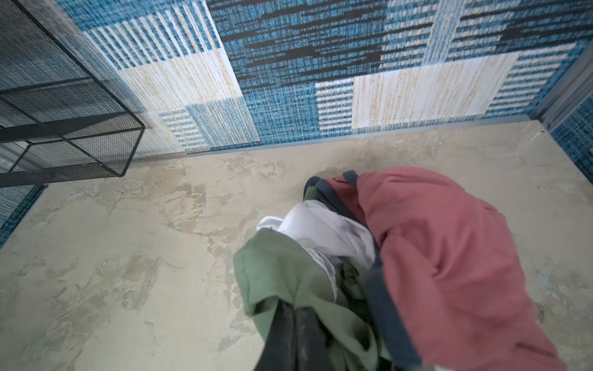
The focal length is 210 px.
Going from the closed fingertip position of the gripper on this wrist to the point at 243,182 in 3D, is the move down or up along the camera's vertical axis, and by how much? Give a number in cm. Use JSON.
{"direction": "up", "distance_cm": 5.1}

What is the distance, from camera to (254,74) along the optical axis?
1.232 feet

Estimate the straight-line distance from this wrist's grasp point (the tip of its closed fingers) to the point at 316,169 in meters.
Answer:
0.328

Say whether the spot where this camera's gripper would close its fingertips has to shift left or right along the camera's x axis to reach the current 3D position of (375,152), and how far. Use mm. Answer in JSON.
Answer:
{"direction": "right", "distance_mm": 160}

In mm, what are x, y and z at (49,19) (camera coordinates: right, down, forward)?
(-371, -232, 317)

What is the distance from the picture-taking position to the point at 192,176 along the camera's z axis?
466 millimetres

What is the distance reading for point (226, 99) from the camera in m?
0.416

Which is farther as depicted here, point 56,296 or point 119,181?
point 119,181

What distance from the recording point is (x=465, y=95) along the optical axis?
1.271 ft

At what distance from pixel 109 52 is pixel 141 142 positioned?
205mm

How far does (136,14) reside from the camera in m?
0.310

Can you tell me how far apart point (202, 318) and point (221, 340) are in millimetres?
44

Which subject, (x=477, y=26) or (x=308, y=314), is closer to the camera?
(x=308, y=314)

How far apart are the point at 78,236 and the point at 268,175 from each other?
16.55 inches

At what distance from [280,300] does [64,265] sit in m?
0.560

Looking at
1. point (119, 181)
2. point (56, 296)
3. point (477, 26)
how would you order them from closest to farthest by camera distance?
point (477, 26)
point (56, 296)
point (119, 181)

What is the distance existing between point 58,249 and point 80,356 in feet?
0.764

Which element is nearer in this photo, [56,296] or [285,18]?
[285,18]

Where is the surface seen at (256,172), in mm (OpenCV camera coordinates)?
(-76, -21, 437)

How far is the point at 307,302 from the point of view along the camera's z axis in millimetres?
83

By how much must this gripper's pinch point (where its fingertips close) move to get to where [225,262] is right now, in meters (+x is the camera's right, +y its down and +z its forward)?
(-0.112, 0.074, 0.253)

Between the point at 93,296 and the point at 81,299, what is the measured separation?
2.3 centimetres

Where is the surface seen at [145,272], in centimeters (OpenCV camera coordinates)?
(-25.9, 14.7, 36.6)

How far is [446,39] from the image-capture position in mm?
320

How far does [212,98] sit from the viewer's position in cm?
41.6

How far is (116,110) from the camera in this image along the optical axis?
420 millimetres

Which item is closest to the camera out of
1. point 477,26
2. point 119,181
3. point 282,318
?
point 282,318
